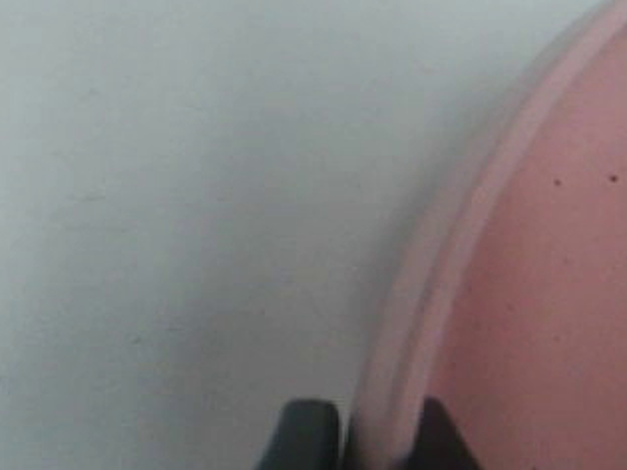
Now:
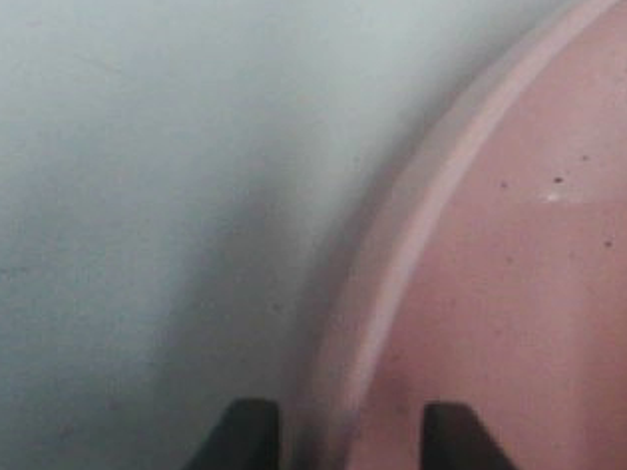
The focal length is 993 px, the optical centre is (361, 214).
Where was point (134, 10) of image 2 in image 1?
[206, 78]
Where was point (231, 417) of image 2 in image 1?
on the gripper
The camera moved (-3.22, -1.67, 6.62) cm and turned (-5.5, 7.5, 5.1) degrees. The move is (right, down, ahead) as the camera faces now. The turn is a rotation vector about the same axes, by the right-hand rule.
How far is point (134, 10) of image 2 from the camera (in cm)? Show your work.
Match in image 1: (206, 78)
Lens distortion: small
With the camera's turn undone = (206, 78) rotated by (5.5, -7.5, -5.1) degrees = (49, -5)
Shift in x = 49 - 134 = -85 px
Pixels from centre = 49 - 361 = -312 px
Depth = (focal length · move right - pixels from centre · move ahead) / shift = (993 · (-3.22) - (-312) · 6.62) / (-85) = (-3197.46 - (-2065.44)) / (-85) = -1132.02 / (-85) = 13.3 cm
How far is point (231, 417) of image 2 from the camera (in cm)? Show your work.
Match in image 1: it moves with the camera, so can't triangulate
Depth by eye ≈ 11.0 cm
